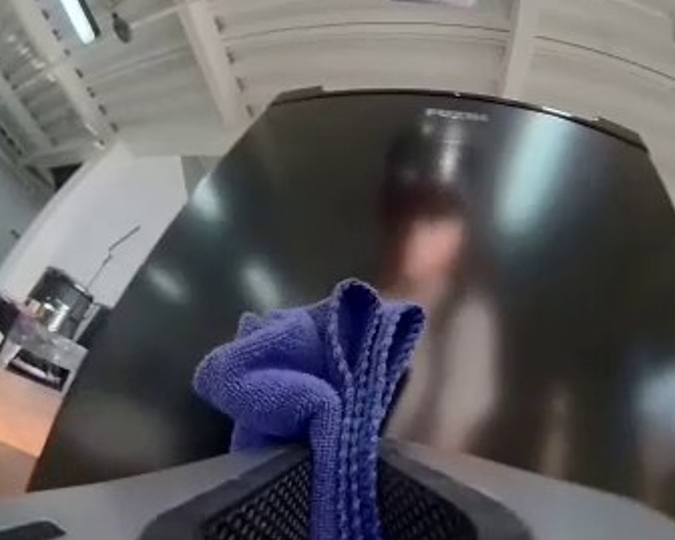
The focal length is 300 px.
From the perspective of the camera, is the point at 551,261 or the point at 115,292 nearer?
the point at 551,261

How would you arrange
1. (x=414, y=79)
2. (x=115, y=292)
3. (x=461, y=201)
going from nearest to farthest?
(x=461, y=201)
(x=414, y=79)
(x=115, y=292)

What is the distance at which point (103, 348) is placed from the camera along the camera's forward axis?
166mm

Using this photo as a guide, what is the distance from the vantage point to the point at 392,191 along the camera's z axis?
191 mm

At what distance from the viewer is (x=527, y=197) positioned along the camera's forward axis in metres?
0.173

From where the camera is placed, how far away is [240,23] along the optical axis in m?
1.716

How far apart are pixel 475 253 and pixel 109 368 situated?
230 mm

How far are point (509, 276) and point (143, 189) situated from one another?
410.1 centimetres

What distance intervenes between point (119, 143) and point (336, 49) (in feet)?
8.637

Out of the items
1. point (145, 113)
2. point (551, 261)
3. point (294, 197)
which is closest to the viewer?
point (551, 261)

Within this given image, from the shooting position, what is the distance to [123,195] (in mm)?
3023

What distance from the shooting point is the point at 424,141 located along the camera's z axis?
0.216m

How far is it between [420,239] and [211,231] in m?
0.142

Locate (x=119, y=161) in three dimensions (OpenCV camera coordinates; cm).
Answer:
(-239.2, -121.7, 281.6)

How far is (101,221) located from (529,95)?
4070mm

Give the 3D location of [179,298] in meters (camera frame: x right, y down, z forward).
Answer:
(-0.099, 0.017, 0.176)

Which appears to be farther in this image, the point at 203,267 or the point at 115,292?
the point at 115,292

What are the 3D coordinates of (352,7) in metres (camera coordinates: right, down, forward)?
(0.086, -1.579, 1.488)

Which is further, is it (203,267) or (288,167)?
(288,167)

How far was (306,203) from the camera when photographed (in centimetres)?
20.0

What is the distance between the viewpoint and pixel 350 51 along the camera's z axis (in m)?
1.755

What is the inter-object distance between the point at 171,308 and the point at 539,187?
25.0cm

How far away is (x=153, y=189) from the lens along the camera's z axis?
3429mm
